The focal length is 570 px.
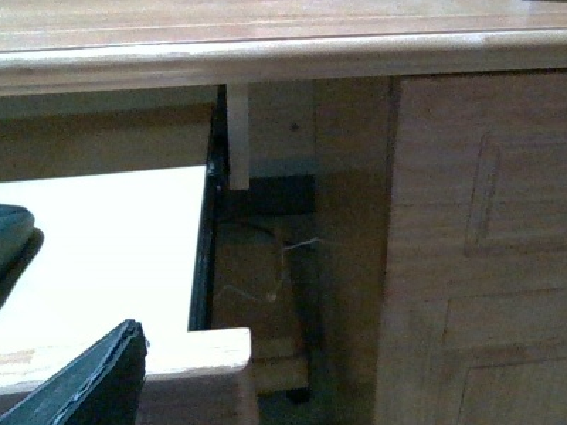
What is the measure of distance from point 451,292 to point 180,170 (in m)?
0.248

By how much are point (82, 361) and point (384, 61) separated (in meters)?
0.304

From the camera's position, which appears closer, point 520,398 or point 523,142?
point 523,142

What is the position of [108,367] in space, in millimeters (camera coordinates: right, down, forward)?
(-26, 23, 86)

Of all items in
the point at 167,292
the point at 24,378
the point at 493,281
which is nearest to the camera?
the point at 24,378

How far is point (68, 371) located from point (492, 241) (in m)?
0.404

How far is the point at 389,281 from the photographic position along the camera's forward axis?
455mm

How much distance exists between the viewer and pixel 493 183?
16.02 inches

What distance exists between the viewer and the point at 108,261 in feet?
0.926

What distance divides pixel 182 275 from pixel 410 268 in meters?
0.235

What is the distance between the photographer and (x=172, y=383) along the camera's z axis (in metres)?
0.200

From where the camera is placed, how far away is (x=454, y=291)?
18.27 inches

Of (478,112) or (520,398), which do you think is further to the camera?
(520,398)

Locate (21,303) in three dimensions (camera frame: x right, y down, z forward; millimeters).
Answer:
(-115, 41, 257)

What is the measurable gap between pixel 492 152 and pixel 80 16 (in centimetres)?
31.6

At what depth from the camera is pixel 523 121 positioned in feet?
1.247

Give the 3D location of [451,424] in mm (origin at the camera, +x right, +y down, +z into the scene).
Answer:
(172, 217, 562)

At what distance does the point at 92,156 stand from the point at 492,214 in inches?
11.48

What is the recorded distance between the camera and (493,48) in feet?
1.134

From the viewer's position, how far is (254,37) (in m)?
0.351

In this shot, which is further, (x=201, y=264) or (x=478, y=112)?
(x=478, y=112)

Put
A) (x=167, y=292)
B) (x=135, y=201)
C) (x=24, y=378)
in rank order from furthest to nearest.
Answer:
1. (x=135, y=201)
2. (x=167, y=292)
3. (x=24, y=378)

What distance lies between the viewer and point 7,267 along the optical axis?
0.905 feet
